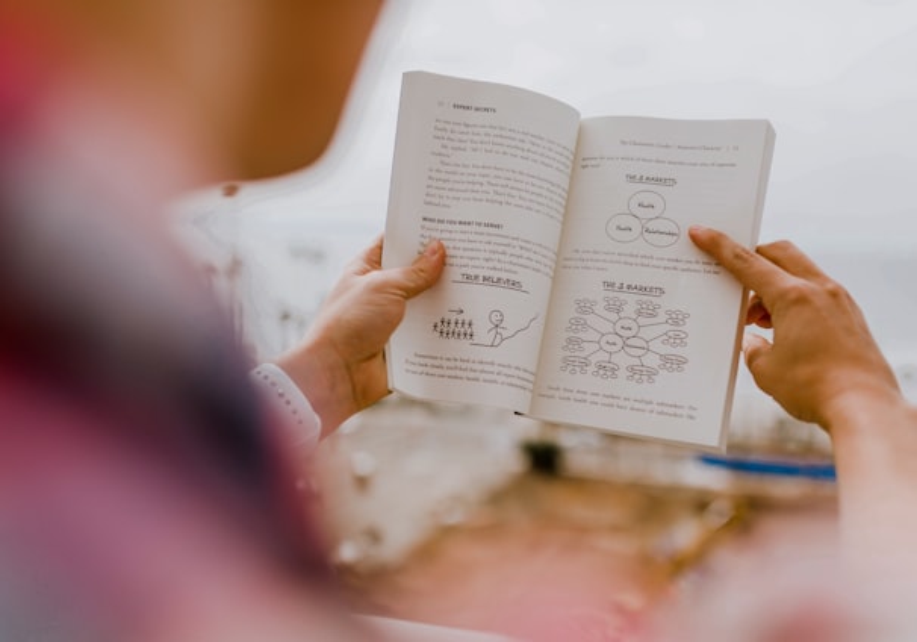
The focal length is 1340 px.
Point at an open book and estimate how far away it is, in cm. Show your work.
Position in the image: (571, 259)
Edges: (395, 153), (737, 356)
Apparent size = √((737 − 395)² + (356 − 153)²) = 398 px
True size ≈ 27.4 cm
Distance from the camera = focal length × true size / apparent size = 1340 × 27.4 / 398 = 92.3 cm
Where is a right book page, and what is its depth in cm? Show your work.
Position in the image: (651, 277)
Edges: (621, 432), (681, 123)
Apparent size = √((681 − 621)² + (432 − 123)²) = 315 px
True size ≈ 21.7 cm
Distance from the camera = focal length × true size / apparent size = 1340 × 21.7 / 315 = 92.3 cm
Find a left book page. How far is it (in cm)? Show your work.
Position in the image: (483, 229)
Edges: (468, 402), (486, 84)
Apparent size = √((486 − 468)² + (402 − 84)²) = 319 px
True size ≈ 22.0 cm
Distance from the camera = focal length × true size / apparent size = 1340 × 22.0 / 319 = 92.4 cm
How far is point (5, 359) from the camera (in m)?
0.483
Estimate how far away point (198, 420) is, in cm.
49.7
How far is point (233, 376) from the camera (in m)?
0.497
